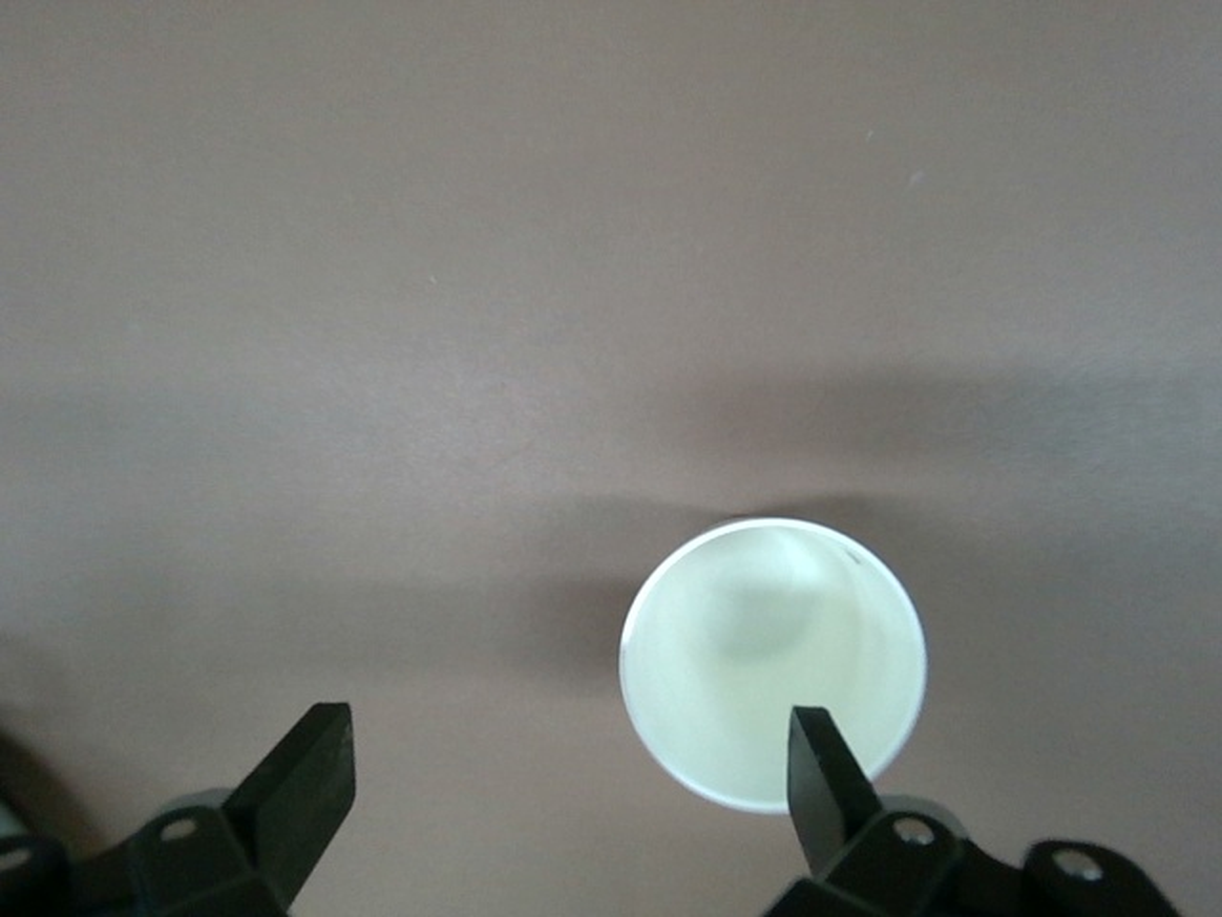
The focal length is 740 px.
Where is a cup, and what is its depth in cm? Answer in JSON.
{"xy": [766, 619], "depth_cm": 26.8}
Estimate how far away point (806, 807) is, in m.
0.14
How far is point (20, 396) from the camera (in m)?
0.29
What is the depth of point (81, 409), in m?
0.29
